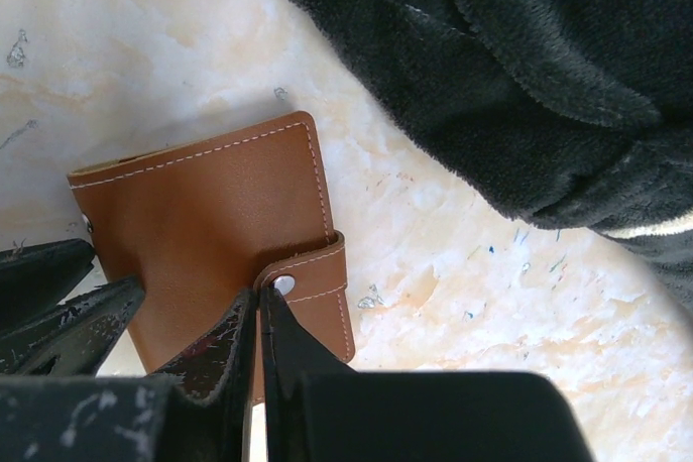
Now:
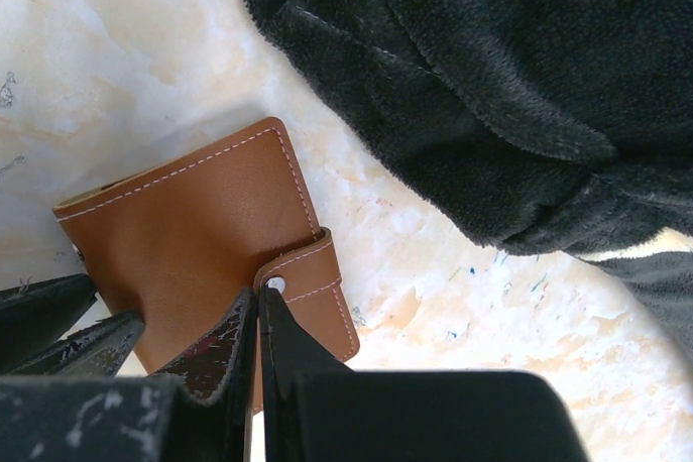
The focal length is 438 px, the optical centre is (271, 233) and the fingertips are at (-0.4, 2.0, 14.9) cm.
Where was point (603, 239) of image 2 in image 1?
[636, 214]
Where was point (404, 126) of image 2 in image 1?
[433, 92]
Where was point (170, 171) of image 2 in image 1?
[195, 152]
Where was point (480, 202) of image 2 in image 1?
[512, 172]
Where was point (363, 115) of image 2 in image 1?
[389, 82]
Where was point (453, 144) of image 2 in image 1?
[483, 112]
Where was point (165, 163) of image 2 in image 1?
[191, 143]
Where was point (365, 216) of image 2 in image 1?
[385, 190]
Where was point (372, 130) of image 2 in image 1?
[398, 98]
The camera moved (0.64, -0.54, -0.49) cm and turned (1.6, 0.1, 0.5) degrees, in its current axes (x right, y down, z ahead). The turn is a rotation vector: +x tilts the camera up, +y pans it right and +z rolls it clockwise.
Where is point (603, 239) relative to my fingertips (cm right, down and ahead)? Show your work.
Match in image 1: (636, 214)
Lens distortion: small
With the camera's turn undone = (636, 214) rotated by (-1.6, -0.1, -0.5) degrees = (634, 223)
Shift in x = 634 - 603 = 31 px
Pixels from centre = 634 - 271 = 363 px
Depth = (focal length * move right - pixels from centre * move ahead) / shift = (438 * 0.64 - 363 * (-0.49)) / 31 = (280.32 - (-177.87)) / 31 = 458.19 / 31 = 14.8 cm
Right of the camera: about 11.4 cm
Down from the camera: about 0.2 cm
From the fingertips = (right, down, depth) - fingertips = (11.4, 0.2, 14.8) - (-0.4, 2.0, 14.9) = (11.8, -1.8, -0.1) cm
Between the fingers? no
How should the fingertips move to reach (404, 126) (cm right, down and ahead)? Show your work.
Match in image 1: (433, 92)
Lens distortion: small
With the camera's turn undone = (433, 92) rotated by (-1.6, -0.1, -0.5) degrees = (430, 104)
Shift in x = 430 - 404 = 26 px
Pixels from centre = 430 - 271 = 159 px
Depth = (focal length * move right - pixels from centre * move ahead) / shift = (438 * 0.64 - 159 * (-0.49)) / 26 = (280.32 - (-77.91)) / 26 = 358.23 / 26 = 13.8 cm
Right of the camera = (x - centre x) * depth / focal length = (404 - 271) * 13.8 / 438 = 4.2 cm
Down from the camera = (y - centre y) * depth / focal length = (126 - 233) * 13.8 / 438 = -3.4 cm
From the fingertips = (right, down, depth) - fingertips = (4.2, -3.4, 13.8) - (-0.4, 2.0, 14.9) = (4.6, -5.4, -1.1) cm
Between the fingers? no
